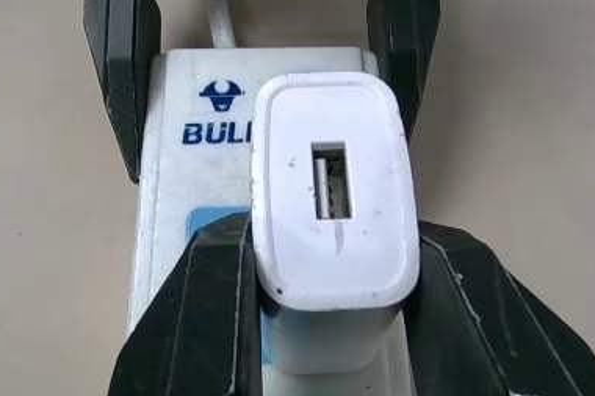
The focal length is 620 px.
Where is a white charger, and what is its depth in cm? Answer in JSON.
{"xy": [332, 185], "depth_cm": 9.3}
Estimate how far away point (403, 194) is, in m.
0.088
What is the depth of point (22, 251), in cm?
16.7
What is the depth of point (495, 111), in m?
0.184
